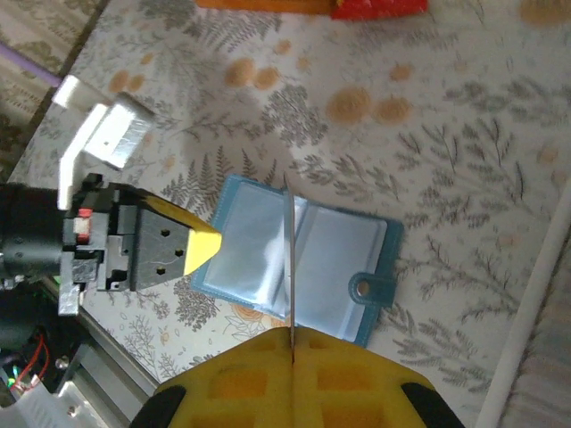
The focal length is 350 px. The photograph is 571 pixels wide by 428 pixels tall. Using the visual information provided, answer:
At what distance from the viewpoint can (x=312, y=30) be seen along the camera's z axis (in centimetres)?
36.8

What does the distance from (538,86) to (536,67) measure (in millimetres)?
16

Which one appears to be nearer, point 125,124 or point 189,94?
point 125,124

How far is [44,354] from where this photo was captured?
0.385 meters

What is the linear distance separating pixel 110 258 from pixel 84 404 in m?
0.231

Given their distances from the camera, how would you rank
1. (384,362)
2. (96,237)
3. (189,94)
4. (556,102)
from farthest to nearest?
(189,94) → (556,102) → (96,237) → (384,362)

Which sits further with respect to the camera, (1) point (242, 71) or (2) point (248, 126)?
(1) point (242, 71)

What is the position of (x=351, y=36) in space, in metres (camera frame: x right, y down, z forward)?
(0.062, -0.176, 0.344)

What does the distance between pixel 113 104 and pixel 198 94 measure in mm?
235

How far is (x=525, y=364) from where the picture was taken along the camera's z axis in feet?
0.575

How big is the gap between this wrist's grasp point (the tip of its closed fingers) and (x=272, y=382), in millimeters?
27

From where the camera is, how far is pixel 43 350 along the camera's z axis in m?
0.387

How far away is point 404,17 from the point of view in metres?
0.323

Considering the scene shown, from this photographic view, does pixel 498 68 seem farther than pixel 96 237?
Yes

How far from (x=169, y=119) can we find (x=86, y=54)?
10.78 inches

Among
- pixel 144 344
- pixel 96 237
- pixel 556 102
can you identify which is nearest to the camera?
pixel 96 237

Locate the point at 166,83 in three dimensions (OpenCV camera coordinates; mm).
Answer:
(-158, -169, 450)

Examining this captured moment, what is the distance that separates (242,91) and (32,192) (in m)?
0.238

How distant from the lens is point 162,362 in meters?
0.329

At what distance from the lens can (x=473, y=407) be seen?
21.8 cm

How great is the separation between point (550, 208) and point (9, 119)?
2.504 feet

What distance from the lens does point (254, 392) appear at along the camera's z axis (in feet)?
0.236

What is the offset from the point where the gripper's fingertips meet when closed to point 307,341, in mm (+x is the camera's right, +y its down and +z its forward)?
(3, -6, -12)

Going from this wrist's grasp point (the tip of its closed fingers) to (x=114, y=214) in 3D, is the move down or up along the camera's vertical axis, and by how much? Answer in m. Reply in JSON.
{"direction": "up", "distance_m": 0.035}

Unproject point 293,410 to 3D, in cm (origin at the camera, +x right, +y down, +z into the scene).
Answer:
(0.1, 3.2, 5.6)

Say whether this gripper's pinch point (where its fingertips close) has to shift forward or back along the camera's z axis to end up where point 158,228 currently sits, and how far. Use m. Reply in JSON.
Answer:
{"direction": "forward", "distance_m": 0.133}

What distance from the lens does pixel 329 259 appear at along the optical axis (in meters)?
0.285
